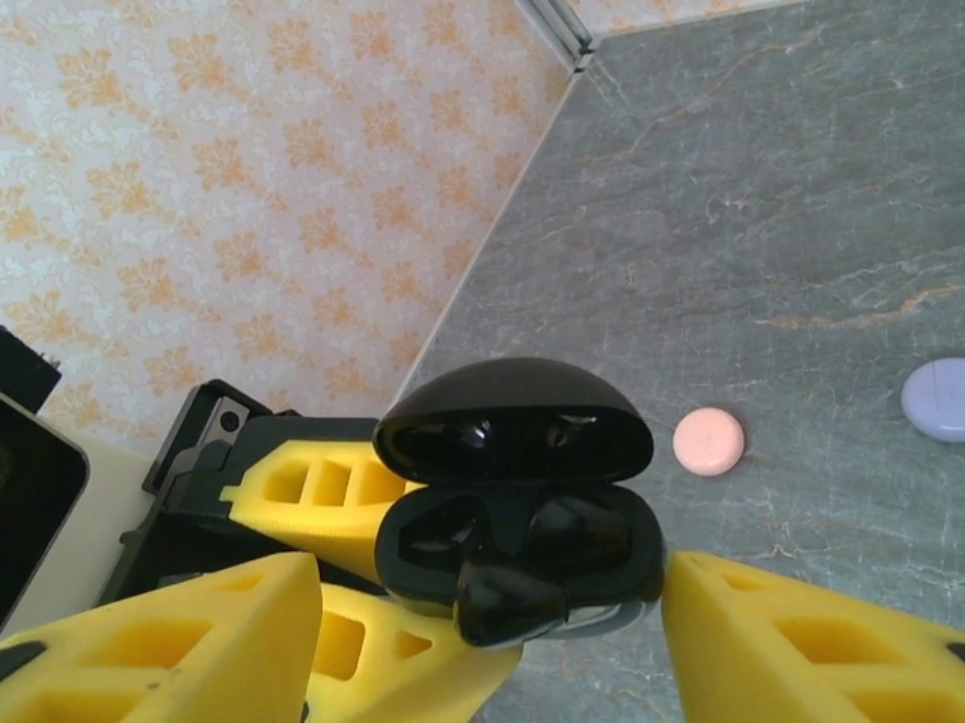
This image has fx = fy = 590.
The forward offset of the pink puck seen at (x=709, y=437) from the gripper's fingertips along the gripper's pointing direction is 28 centimeters.
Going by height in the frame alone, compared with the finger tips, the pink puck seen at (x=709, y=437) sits higher.
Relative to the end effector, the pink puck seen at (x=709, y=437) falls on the right.
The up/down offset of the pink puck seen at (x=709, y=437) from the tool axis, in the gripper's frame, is 16 centimeters down.
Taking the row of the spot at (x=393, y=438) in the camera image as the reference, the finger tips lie below it.
